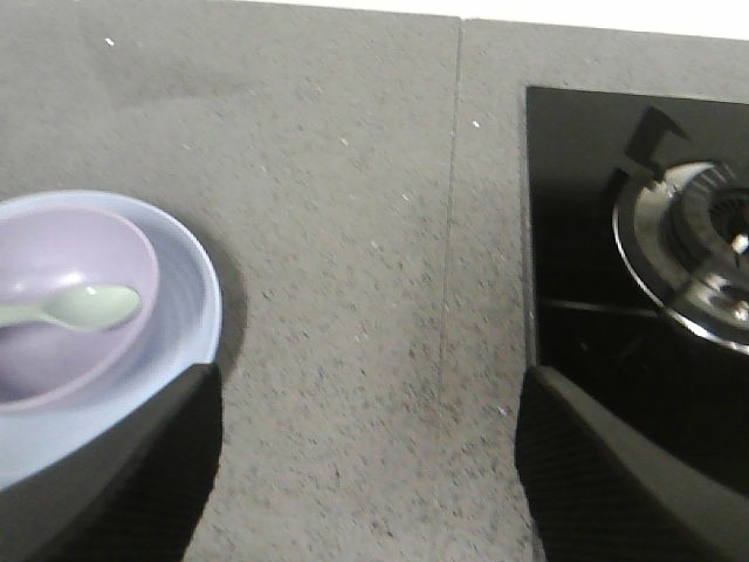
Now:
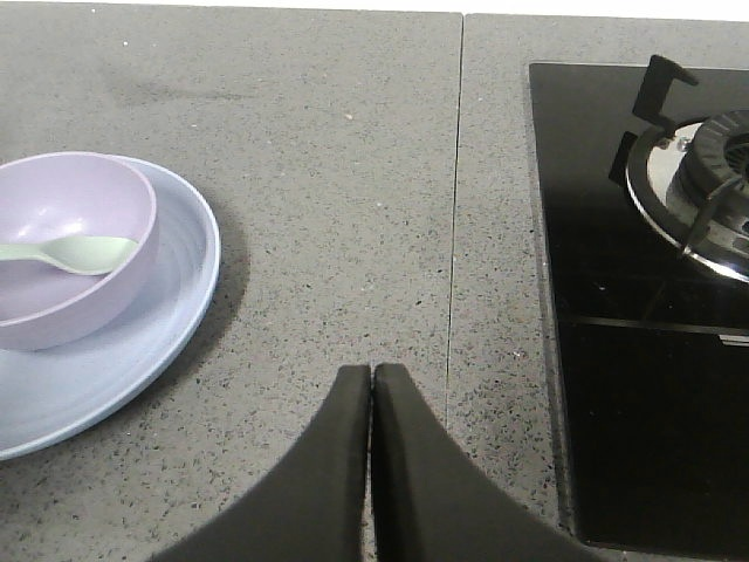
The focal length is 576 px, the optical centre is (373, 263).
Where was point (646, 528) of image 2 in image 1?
out of view
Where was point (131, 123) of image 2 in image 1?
[123, 142]
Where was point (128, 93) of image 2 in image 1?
[117, 104]
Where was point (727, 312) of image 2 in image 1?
[700, 376]
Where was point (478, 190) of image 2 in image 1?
[471, 232]
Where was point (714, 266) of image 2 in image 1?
[691, 325]
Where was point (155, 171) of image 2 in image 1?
[152, 214]
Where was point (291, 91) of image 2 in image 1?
[286, 109]
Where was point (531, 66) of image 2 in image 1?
[529, 88]
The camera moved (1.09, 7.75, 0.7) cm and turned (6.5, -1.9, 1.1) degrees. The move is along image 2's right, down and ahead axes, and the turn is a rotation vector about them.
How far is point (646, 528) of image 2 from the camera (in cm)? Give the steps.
In image 1: out of view, so can't triangulate
Depth by eye ≈ 26.0 cm
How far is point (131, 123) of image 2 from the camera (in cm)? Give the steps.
In image 1: (123, 142)
Lens distortion: small
With the camera's turn undone = (123, 142) rotated by (-6.5, 1.9, -1.1) degrees = (148, 215)
Disparity in y = 215 - 123 = 92 px
Pixels from centre = 215 - 263 = -48 px
Depth = (focal length × move down - pixels from centre × move ahead) / disparity = (576 × 7.75 - (-48) × 0.7) / 92 = (4464 - (-33.6)) / 92 = 4497.6 / 92 = 48.9 cm
